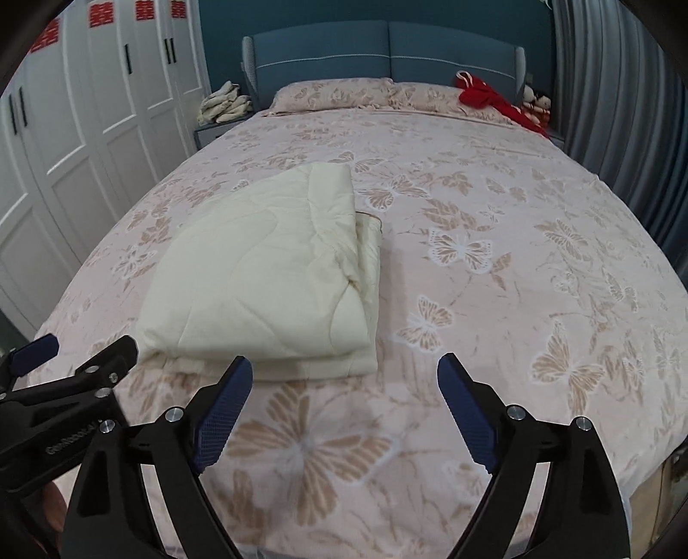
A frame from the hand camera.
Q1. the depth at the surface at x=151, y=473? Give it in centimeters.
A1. 17.6

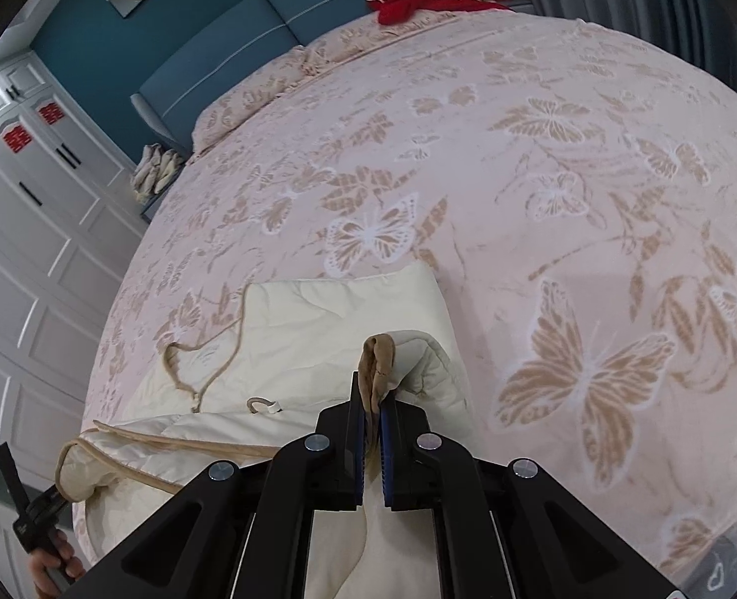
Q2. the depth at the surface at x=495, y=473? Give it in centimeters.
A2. 6.9

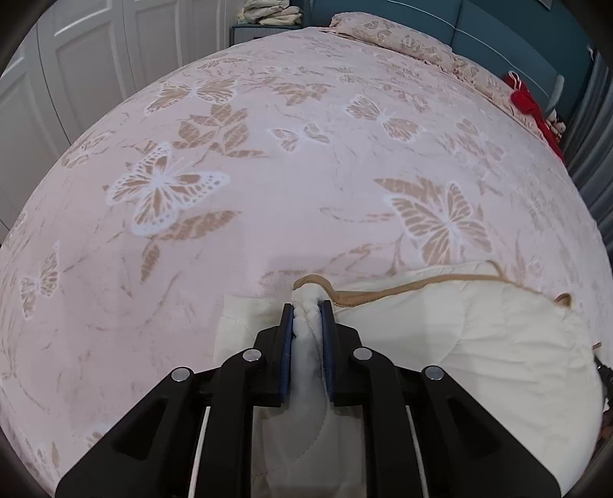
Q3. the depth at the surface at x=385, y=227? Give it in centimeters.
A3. 18.9

